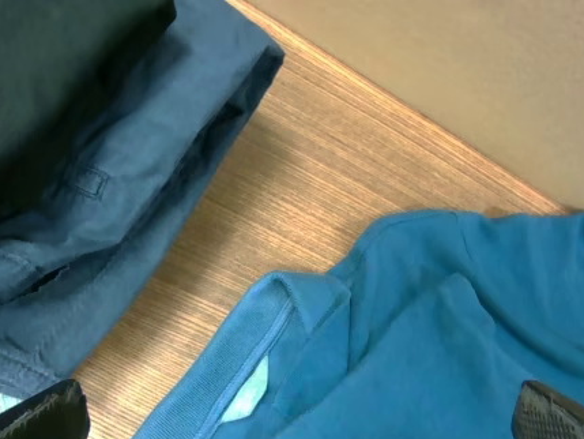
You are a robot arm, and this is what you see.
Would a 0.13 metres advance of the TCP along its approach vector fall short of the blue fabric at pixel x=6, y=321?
nope
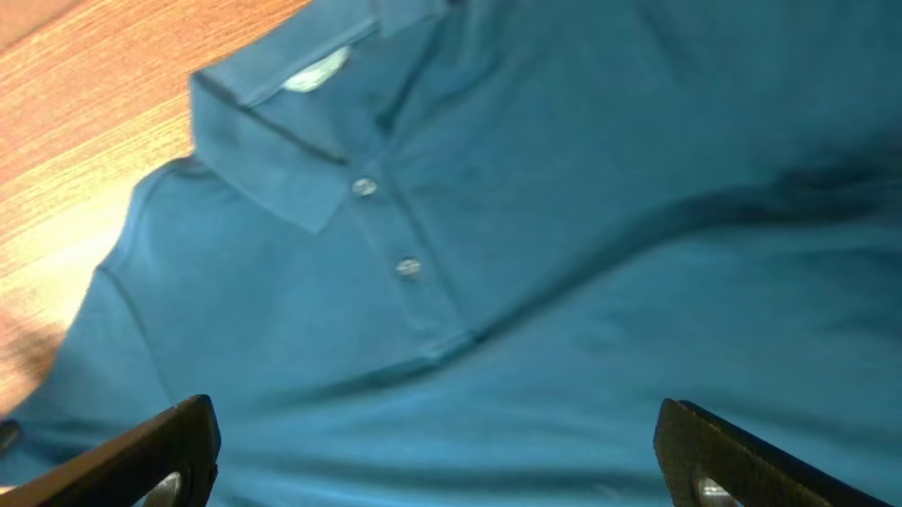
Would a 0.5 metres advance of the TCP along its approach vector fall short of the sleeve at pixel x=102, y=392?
nope
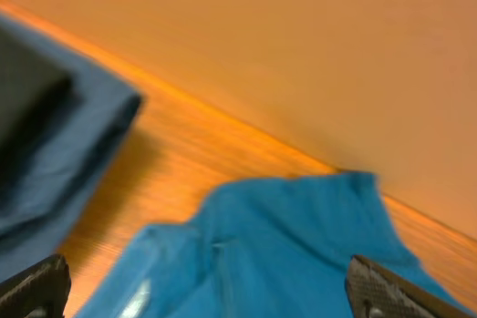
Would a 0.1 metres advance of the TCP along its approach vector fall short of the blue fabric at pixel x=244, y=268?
yep
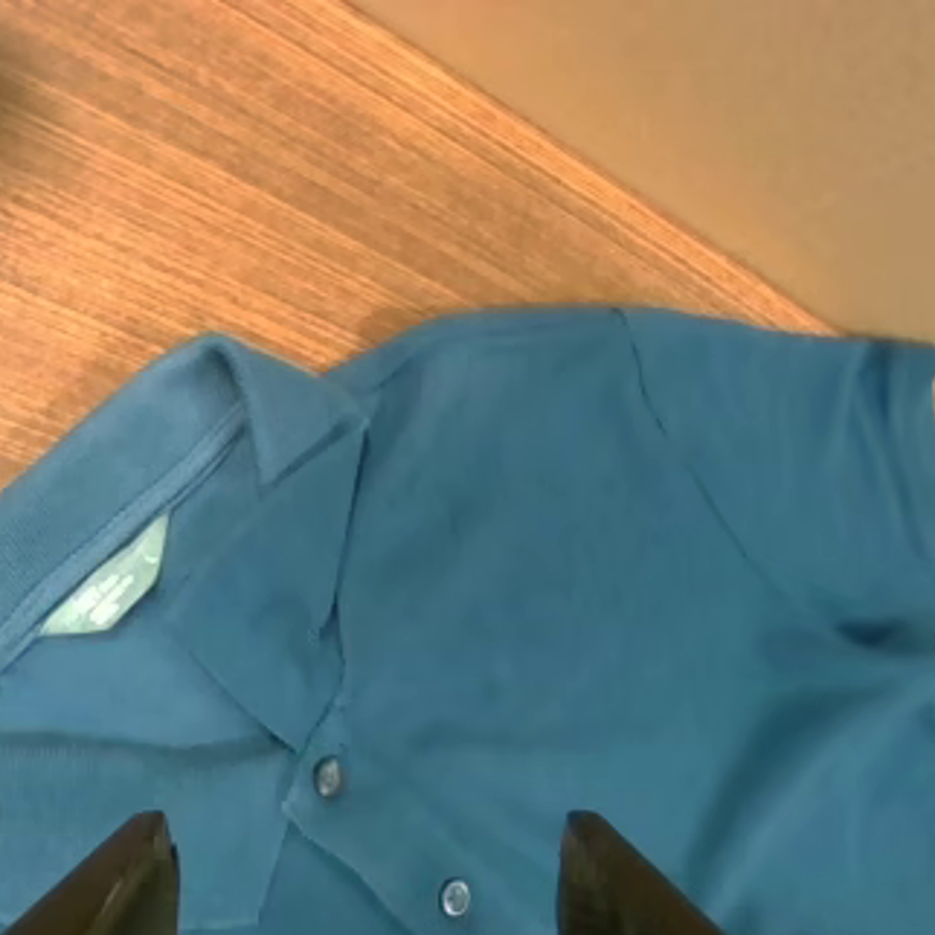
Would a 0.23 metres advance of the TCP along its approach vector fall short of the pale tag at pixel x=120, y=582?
nope
